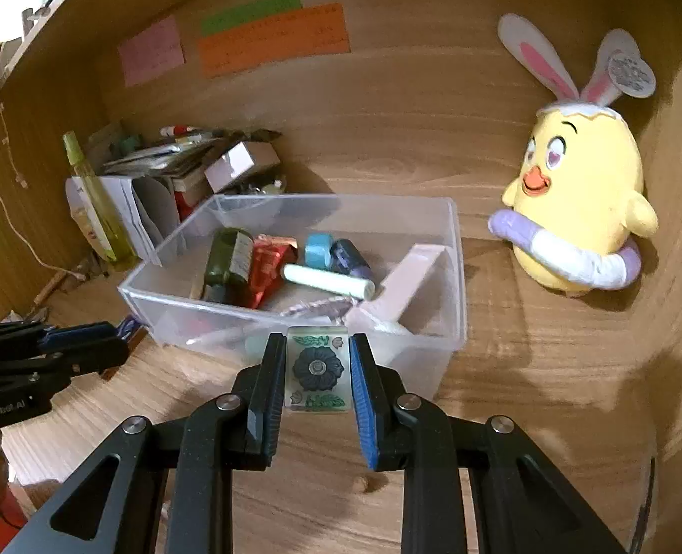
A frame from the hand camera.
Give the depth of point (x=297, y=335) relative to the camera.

4.7 inches

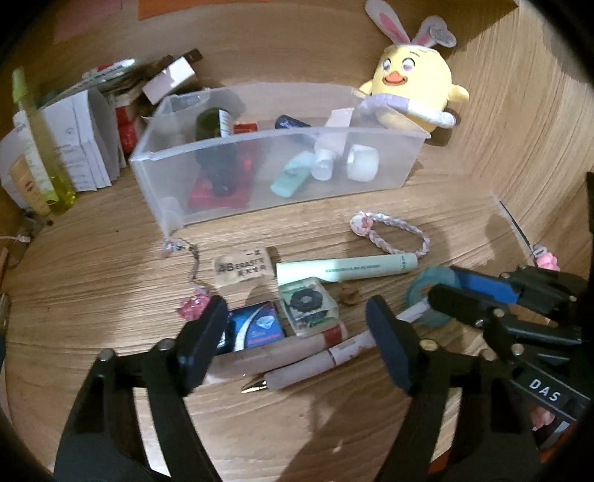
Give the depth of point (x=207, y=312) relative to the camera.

3.6 inches

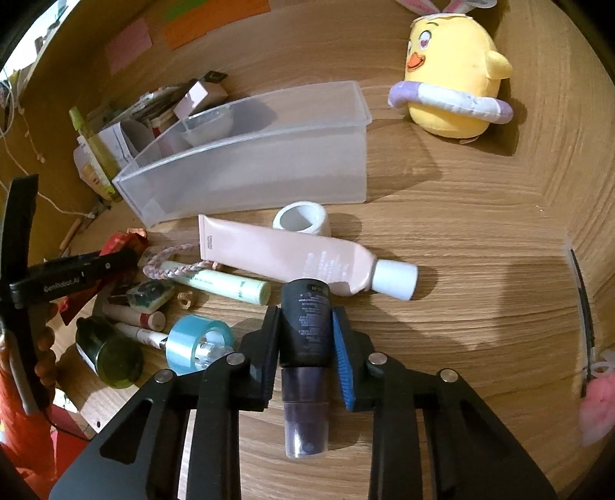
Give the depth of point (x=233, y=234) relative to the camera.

5.8 inches

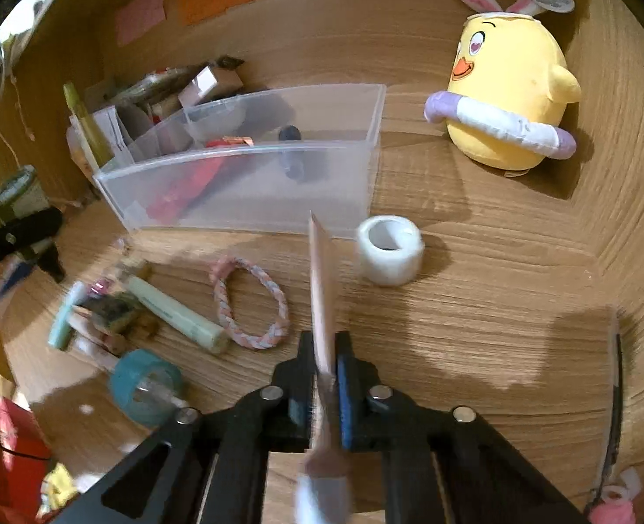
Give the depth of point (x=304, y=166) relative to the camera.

5.8 inches

